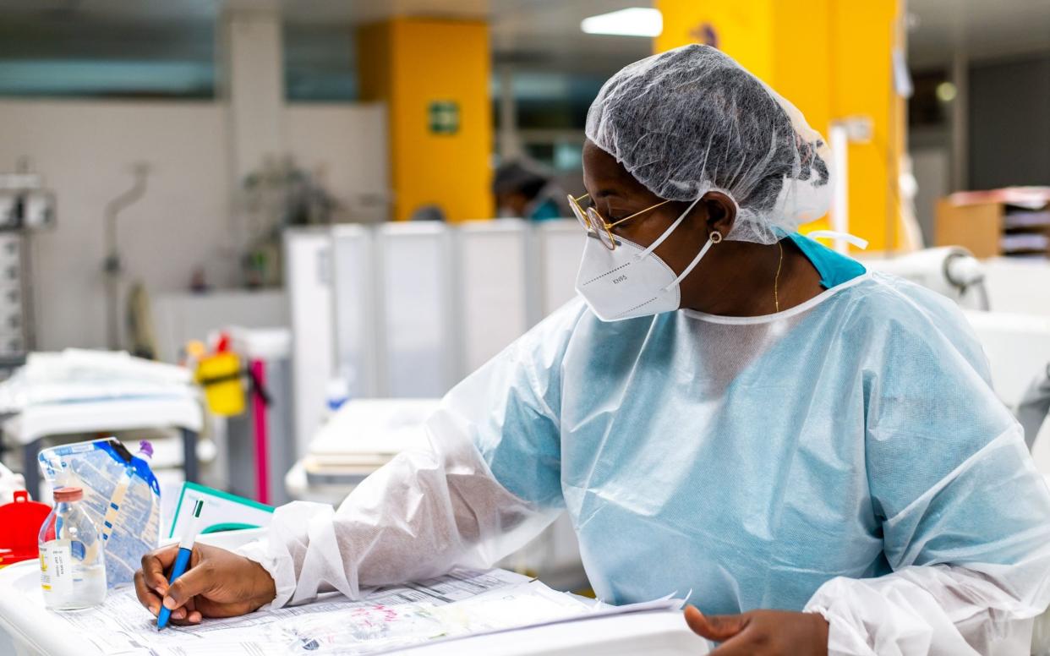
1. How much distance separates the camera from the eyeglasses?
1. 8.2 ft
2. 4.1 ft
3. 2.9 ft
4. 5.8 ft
4
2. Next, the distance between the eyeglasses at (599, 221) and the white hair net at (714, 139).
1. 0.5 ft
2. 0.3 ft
1
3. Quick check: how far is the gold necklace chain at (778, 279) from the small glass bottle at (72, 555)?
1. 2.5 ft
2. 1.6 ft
1
